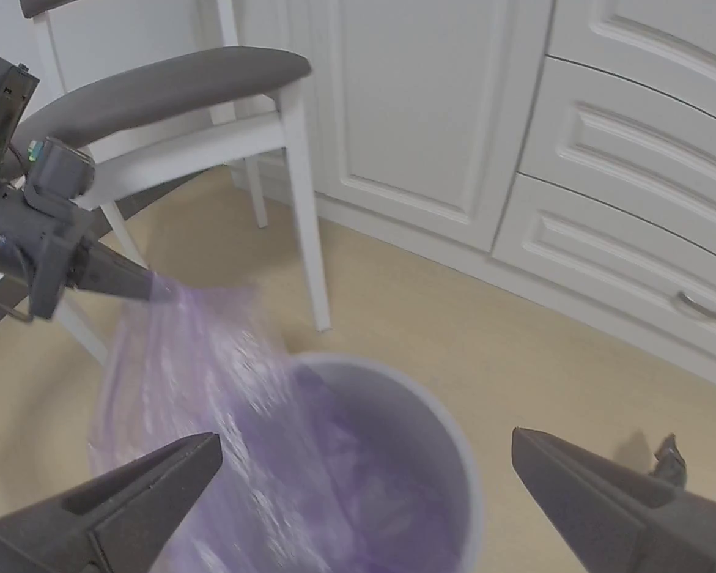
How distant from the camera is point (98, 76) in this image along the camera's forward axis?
0.608 metres

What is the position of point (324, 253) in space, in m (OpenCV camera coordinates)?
(-0.078, -0.077, 0.734)

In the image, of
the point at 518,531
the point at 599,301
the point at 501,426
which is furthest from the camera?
the point at 599,301

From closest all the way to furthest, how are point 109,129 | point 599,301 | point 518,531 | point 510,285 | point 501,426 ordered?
point 109,129 < point 518,531 < point 501,426 < point 599,301 < point 510,285

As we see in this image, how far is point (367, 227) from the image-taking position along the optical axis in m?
0.752

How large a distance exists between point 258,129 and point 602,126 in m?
0.449

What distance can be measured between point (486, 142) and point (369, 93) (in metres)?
0.223

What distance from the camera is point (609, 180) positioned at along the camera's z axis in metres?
0.379

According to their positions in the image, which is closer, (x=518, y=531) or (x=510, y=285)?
(x=518, y=531)

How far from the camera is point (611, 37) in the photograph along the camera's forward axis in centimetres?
26.2

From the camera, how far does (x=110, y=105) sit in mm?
203

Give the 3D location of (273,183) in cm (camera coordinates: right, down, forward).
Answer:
(-23.6, -28.5, 84.1)

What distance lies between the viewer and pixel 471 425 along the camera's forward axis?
452 mm

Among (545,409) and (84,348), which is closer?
(545,409)

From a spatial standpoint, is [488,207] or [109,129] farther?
[488,207]

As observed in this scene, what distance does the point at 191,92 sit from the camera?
22.7cm

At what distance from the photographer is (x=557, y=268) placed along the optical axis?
51.9 cm

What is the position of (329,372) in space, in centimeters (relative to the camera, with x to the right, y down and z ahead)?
(-2.5, 7.6, 27.6)

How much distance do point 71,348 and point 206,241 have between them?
1.377 ft

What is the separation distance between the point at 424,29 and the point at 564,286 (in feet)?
1.672

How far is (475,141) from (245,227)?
602mm

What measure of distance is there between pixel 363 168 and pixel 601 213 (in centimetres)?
45.1

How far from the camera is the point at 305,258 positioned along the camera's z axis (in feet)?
1.482
